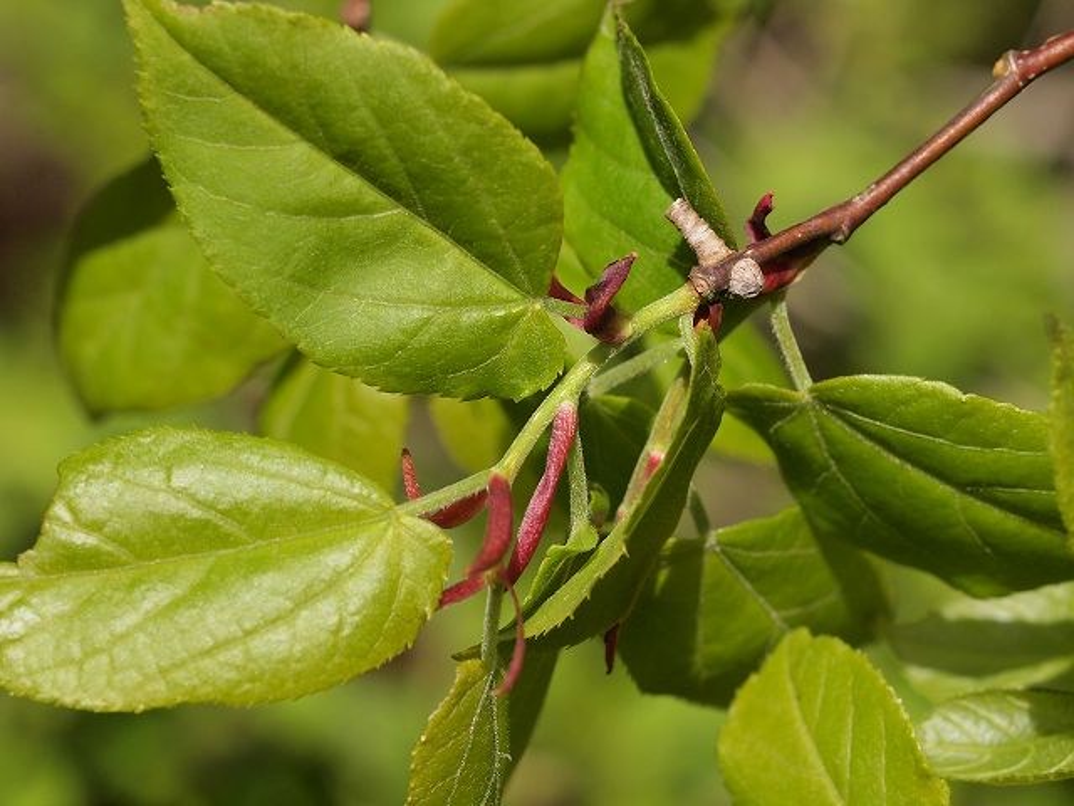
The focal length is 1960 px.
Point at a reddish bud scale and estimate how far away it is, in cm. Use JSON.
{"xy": [544, 491], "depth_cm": 13.7}
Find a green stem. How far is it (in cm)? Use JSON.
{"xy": [588, 371], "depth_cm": 14.1}
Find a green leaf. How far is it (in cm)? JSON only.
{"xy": [640, 516], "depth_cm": 13.2}
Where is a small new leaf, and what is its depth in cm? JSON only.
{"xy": [744, 607], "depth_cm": 16.5}
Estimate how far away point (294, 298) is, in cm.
14.0
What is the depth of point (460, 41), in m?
0.192
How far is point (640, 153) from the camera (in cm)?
15.4
